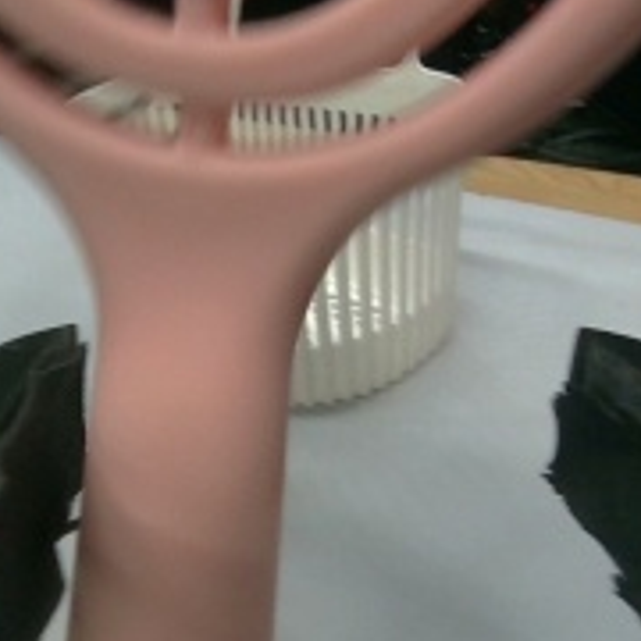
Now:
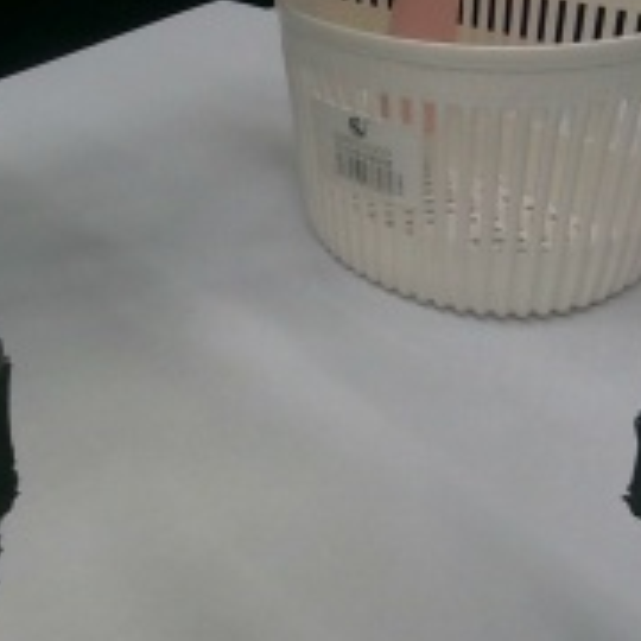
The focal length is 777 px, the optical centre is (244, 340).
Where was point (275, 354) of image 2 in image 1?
hidden
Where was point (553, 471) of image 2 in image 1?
[364, 555]
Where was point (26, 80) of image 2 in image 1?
out of view
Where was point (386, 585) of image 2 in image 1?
out of view
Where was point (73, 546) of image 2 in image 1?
out of view
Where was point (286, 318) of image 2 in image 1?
hidden
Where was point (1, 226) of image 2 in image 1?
out of view
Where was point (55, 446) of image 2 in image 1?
out of view
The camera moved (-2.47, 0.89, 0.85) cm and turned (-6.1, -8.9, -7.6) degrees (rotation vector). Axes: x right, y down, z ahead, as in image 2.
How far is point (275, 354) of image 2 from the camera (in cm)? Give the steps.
Match in image 1: hidden, so can't triangulate
Depth: about 28.1 cm
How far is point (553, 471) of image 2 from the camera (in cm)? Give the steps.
Match in image 1: (364, 555)
Lens distortion: small
Without the rotation = (364, 555) rotated by (6.1, 8.9, 7.6) degrees = (462, 496)
Disparity in x = 462 - 553 = -91 px
Pixels from centre = 462 - 244 = 218 px
Depth = (focal length * move right - pixels from centre * move ahead) / disparity = (777 * (-2.47) - 218 * 0.85) / (-91) = (-1919.19 - 185.3) / (-91) = -2104.49 / (-91) = 23.1 cm
